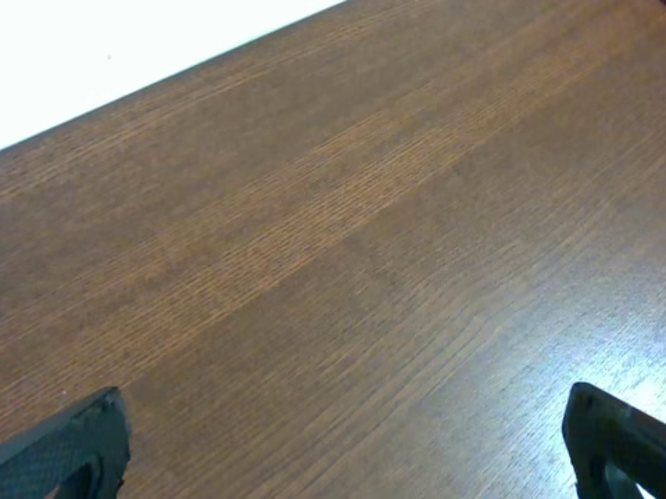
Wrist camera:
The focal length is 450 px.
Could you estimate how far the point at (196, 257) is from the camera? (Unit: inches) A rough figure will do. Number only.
10
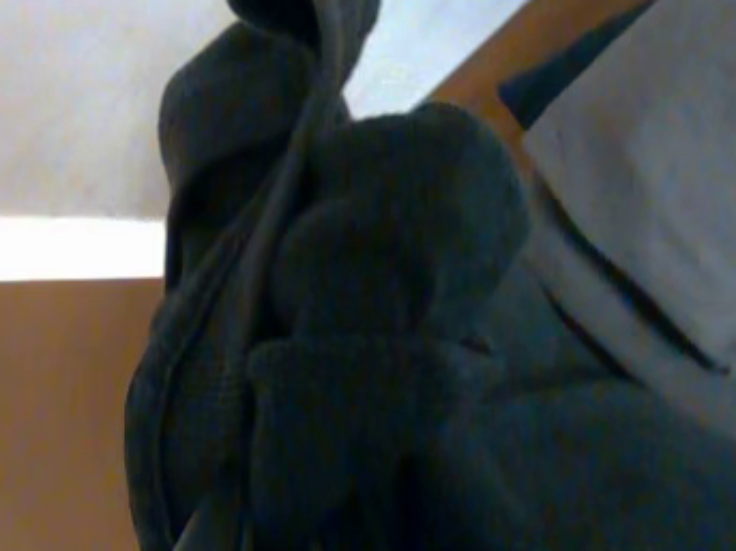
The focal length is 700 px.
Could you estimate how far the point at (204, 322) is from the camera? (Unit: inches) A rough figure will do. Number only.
4
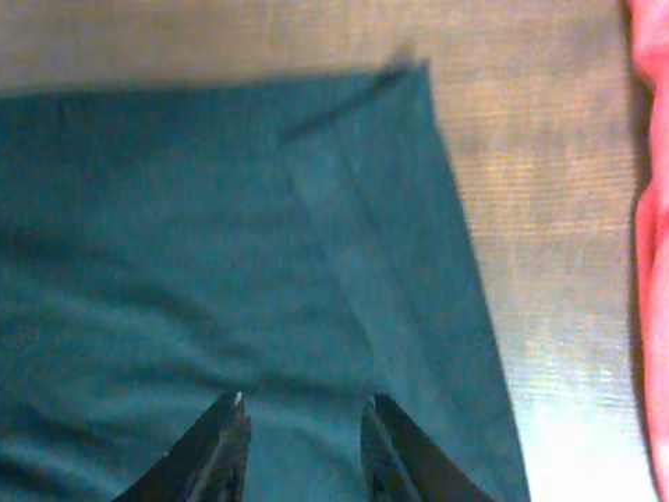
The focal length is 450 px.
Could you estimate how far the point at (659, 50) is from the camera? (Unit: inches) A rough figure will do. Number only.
7
